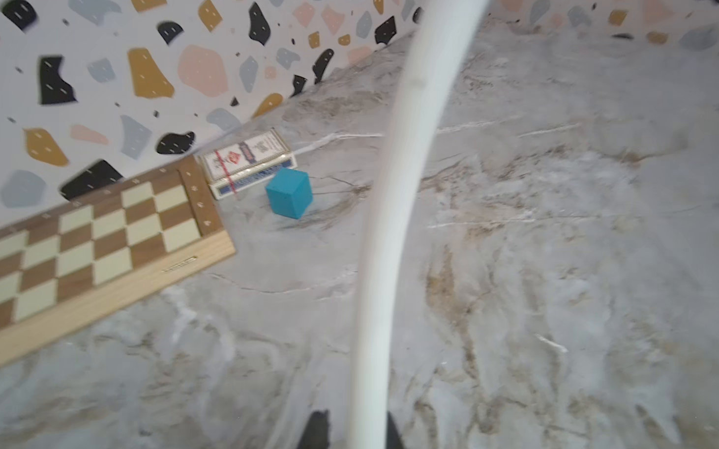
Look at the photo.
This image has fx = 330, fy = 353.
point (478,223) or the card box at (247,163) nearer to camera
point (478,223)
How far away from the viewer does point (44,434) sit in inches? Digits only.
7.5
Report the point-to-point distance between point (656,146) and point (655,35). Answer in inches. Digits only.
11.7
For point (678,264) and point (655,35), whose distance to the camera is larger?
point (655,35)
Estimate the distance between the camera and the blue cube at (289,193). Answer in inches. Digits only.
11.1
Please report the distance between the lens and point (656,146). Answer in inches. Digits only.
12.9
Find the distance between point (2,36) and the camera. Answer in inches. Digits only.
11.0
